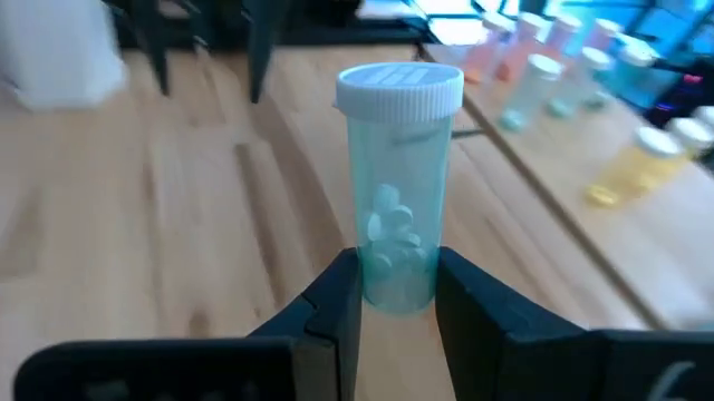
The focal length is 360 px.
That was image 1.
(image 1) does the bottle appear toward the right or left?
right
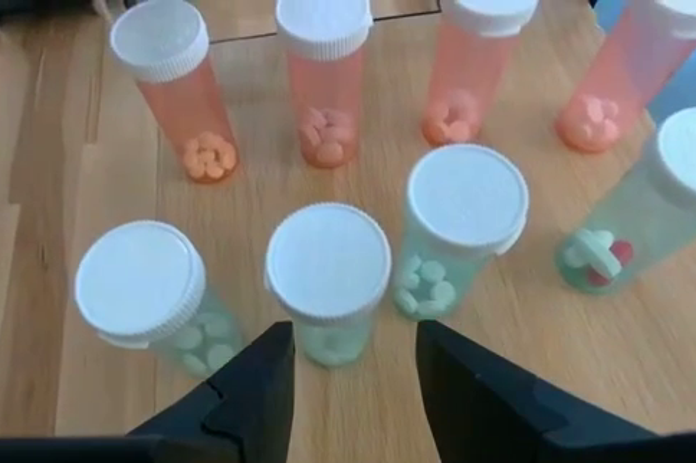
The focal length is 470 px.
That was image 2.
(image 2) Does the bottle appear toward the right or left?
left
